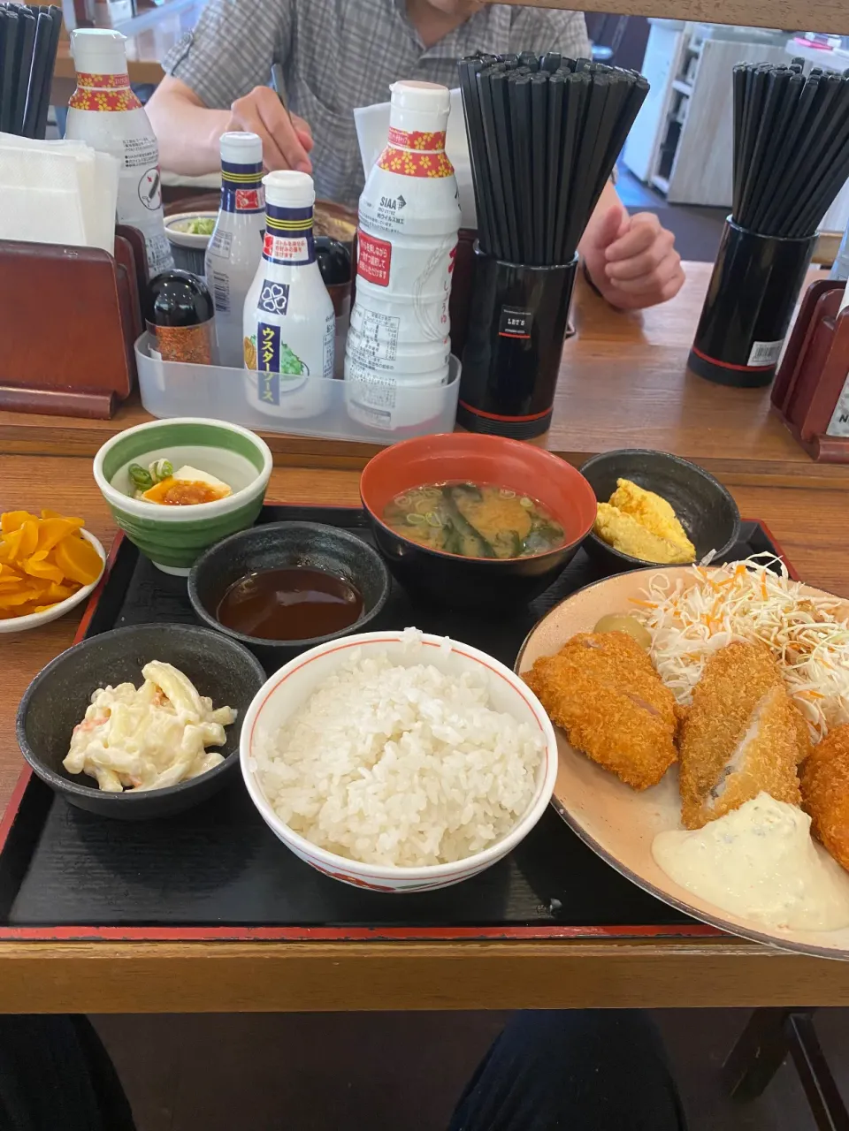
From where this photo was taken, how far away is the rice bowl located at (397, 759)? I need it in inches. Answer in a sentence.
The distance between the lens and the rice bowl located at (397, 759) is 17.0in.
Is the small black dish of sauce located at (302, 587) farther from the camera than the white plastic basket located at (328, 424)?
No.
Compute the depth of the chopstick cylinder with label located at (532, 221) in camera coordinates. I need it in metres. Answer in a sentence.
The distance from the camera to the chopstick cylinder with label located at (532, 221) is 0.591m.
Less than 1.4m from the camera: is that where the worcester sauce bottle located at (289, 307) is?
Yes.
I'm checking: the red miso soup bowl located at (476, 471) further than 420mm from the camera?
Yes.
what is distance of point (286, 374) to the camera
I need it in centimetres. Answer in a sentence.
Looking through the camera, point (286, 374) is about 62.9cm away.
